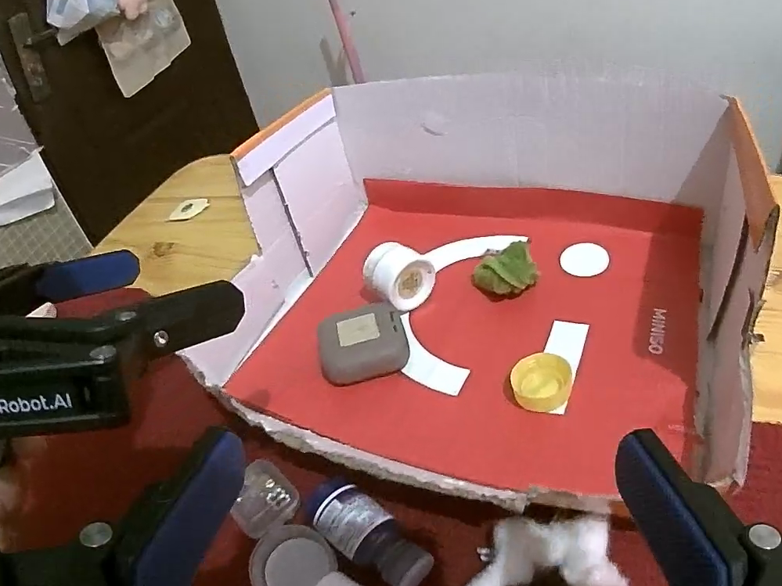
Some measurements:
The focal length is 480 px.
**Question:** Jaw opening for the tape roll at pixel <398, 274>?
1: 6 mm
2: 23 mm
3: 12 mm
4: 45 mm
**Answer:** 4

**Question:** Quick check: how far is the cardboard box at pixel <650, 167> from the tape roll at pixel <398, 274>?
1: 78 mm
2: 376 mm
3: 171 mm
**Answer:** 3

